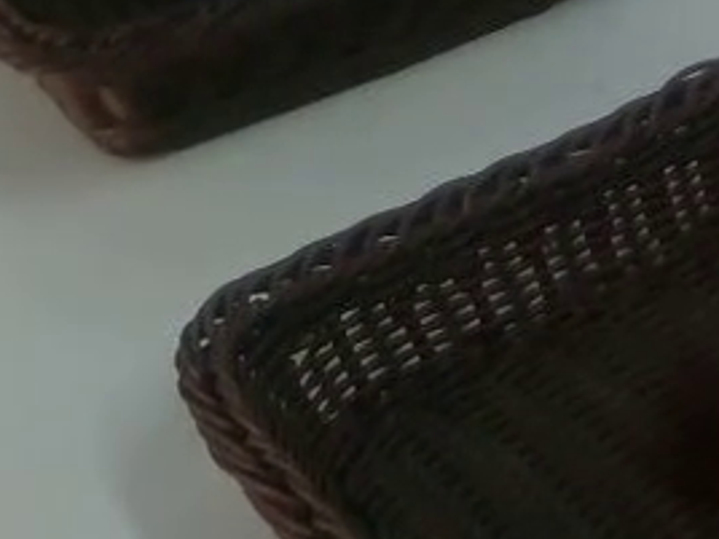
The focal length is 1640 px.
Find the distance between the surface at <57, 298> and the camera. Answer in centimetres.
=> 55.9 centimetres
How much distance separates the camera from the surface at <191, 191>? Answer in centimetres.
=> 59.6 centimetres
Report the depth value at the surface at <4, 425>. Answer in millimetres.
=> 520 millimetres
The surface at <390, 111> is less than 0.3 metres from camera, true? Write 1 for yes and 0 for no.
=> 0
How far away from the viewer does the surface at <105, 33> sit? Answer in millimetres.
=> 542 millimetres
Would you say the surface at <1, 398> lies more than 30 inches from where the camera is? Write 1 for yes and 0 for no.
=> 0
